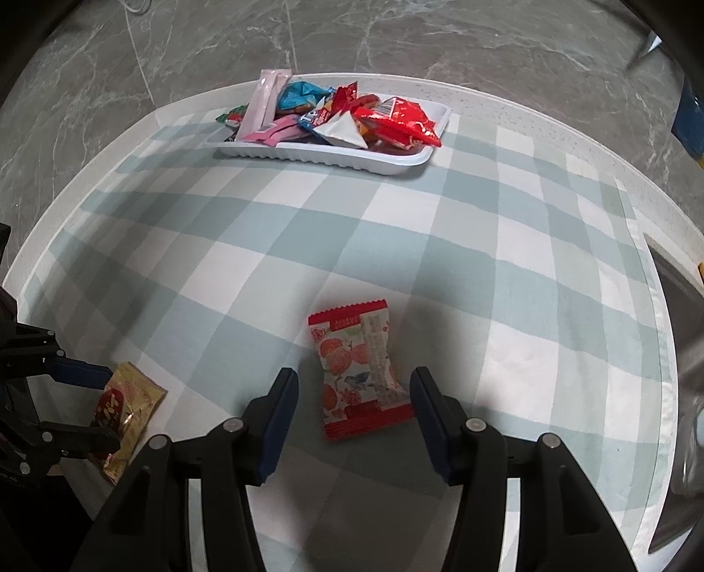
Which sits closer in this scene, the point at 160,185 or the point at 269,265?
the point at 269,265

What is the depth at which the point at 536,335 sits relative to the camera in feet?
0.466

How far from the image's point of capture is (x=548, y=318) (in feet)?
0.484

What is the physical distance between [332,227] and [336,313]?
0.248 feet

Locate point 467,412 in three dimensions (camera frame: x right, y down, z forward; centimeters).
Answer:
(6.0, 5.9, 12.3)

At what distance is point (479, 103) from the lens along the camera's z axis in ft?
0.858

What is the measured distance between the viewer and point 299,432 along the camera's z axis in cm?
12.4

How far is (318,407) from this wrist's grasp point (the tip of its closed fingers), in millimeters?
27

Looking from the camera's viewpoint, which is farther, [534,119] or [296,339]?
[534,119]

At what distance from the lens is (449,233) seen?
0.615 feet

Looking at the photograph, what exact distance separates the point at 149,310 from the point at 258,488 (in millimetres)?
156

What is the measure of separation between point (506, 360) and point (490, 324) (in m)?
0.025

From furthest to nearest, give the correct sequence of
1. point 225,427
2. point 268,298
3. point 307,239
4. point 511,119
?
point 511,119
point 307,239
point 268,298
point 225,427

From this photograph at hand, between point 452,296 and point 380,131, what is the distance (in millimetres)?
159

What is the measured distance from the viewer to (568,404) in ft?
0.381

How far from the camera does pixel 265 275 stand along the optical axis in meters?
0.176

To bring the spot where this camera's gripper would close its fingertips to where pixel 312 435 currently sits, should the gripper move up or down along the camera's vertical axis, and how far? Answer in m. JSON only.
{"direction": "down", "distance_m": 0.032}

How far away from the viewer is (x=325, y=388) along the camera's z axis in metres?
0.124

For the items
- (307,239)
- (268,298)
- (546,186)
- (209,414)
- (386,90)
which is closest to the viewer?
(209,414)

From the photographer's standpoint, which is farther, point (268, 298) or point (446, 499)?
point (268, 298)

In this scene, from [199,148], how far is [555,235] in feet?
1.544

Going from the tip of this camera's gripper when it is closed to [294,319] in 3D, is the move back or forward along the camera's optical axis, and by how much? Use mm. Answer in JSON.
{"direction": "forward", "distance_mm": 28}

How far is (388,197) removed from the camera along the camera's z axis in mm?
211

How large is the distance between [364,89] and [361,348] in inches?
14.96

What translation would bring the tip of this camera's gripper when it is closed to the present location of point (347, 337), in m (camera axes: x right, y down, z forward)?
(-0.004, -0.018, 0.007)

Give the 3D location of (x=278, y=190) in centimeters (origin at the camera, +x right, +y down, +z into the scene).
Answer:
(-6.9, -10.2, 22.7)

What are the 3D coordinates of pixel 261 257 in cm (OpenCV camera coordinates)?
(-6.7, -3.2, 18.5)
